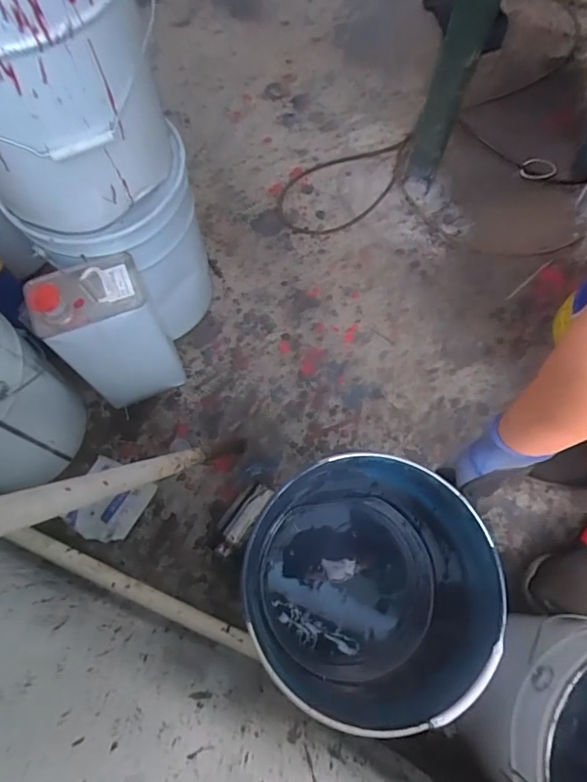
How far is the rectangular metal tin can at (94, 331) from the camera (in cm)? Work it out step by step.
Opposite edges: (71, 267), (137, 402)
Physical size ≈ 26.8 cm
Apparent size = sqrt((137 - 71)^2 + (402 - 267)^2) = 150 px
Focal length ≈ 490 px
Depth = focal length * physical size / apparent size = 490 * 26.8 / 150 = 87.5 cm
